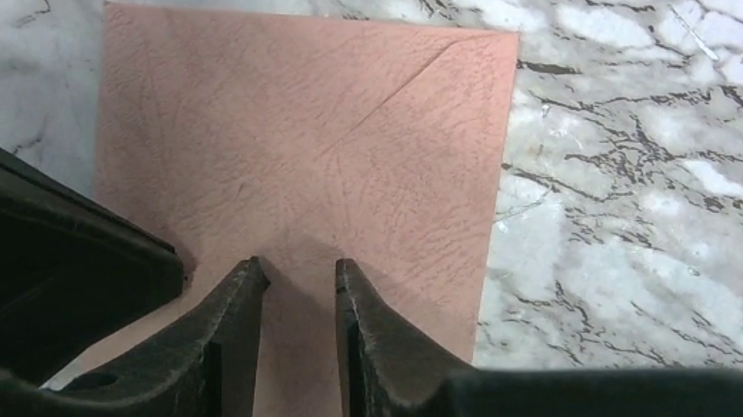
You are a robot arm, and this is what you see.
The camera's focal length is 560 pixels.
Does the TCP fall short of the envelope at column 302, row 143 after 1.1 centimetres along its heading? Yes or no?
Yes.

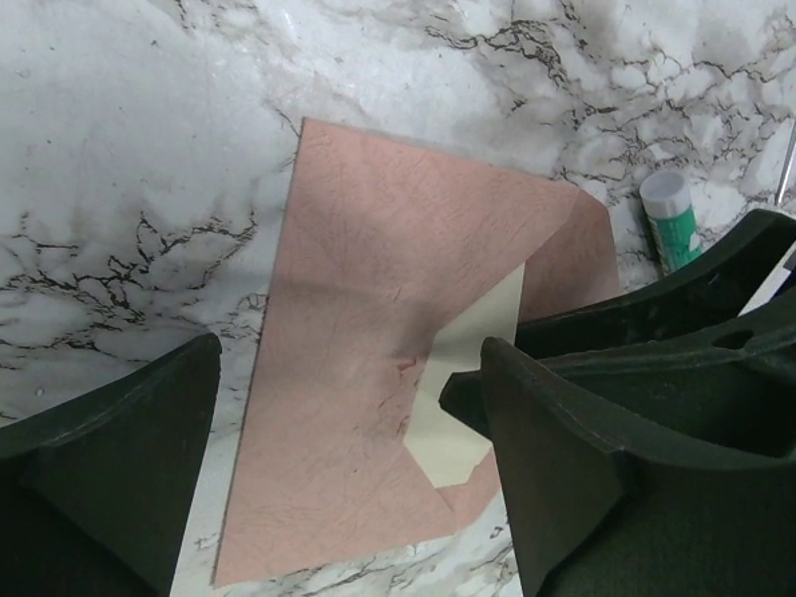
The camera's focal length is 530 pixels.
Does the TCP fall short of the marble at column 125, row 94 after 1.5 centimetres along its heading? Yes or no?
Yes.

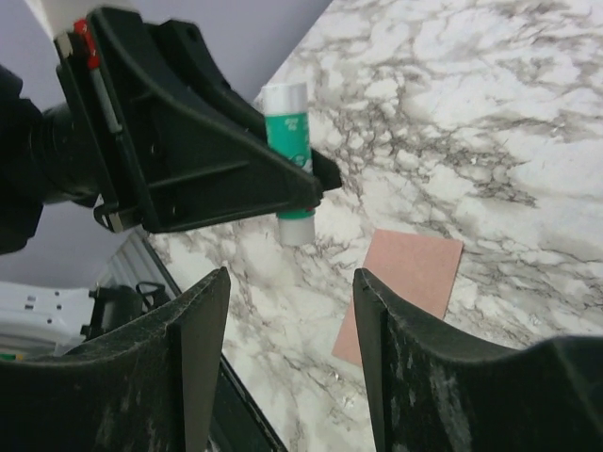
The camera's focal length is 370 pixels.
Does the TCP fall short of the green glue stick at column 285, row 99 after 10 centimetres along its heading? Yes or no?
No.

